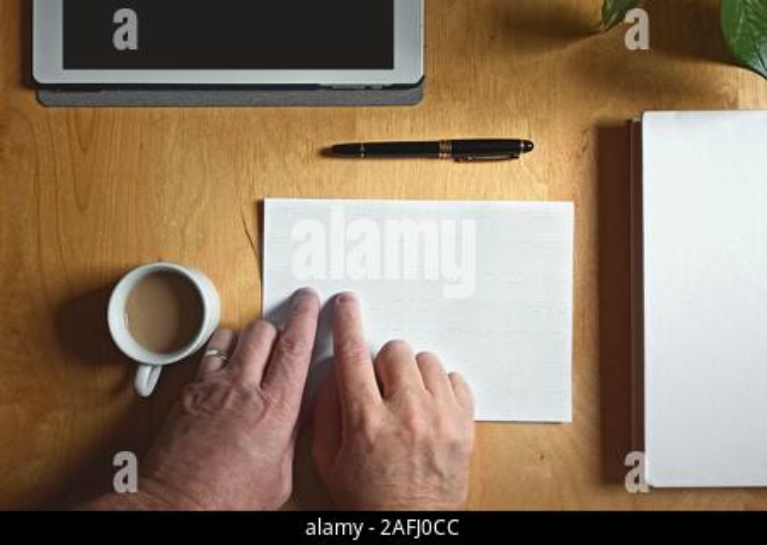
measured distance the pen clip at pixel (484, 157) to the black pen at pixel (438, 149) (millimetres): 32
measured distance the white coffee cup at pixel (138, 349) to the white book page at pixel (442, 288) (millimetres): 206
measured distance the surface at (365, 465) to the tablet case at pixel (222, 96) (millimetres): 268
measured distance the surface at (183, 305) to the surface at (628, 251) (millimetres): 301
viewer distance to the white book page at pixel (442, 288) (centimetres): 83.7
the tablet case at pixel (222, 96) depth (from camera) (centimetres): 84.1
